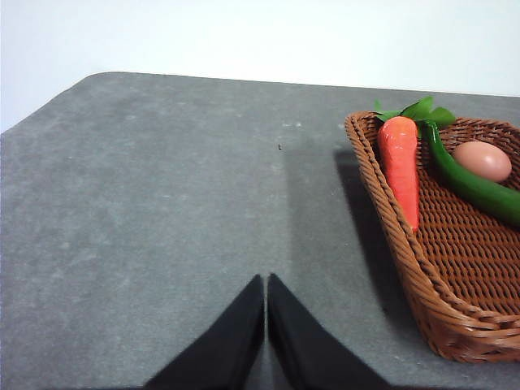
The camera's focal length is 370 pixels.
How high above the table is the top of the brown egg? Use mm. Roughly 51 millimeters.
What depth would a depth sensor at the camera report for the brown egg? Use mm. Roughly 379 millimeters.
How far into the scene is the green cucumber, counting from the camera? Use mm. Roughly 337 millimeters.
